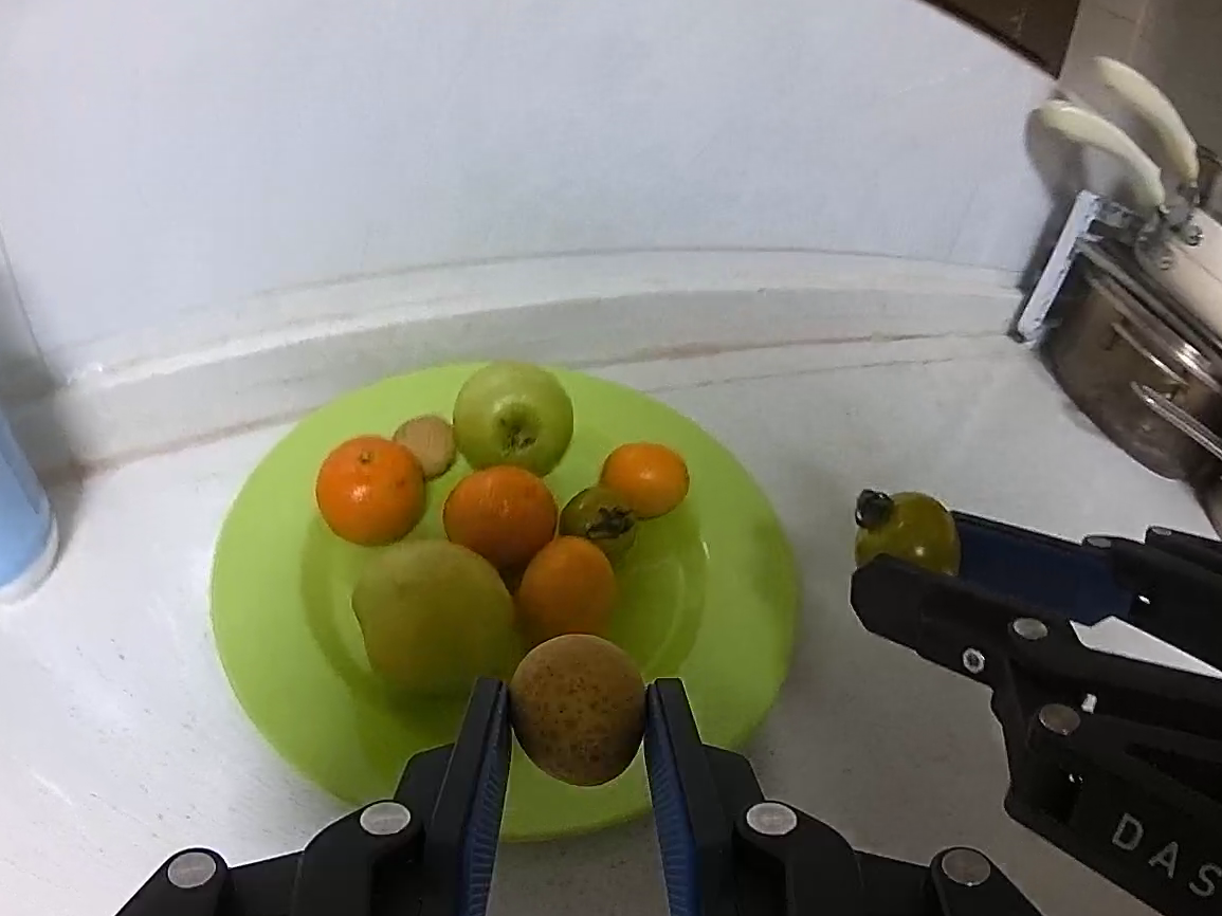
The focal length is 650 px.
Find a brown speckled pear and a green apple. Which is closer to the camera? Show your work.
Brown speckled pear: pixel (577, 709), depth ≈ 11.1 cm
Green apple: pixel (513, 431), depth ≈ 25.6 cm
Compare the depths: 11.1 < 25.6
Closer to the camera: brown speckled pear
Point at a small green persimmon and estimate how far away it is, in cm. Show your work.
Position in the image: (598, 524)
Endpoints: (567, 503), (634, 532)
Span in the image = √((634 - 567)² + (532 - 503)²) = 73 px
Real span ≈ 2.7 cm
Depth = focal length × real span / span in the image = 650 × 2.7 / 73 = 24.0 cm
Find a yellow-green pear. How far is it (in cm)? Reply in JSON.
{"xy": [432, 614], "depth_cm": 18.5}
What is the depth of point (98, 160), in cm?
17.9
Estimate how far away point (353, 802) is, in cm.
17.1
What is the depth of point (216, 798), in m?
0.18
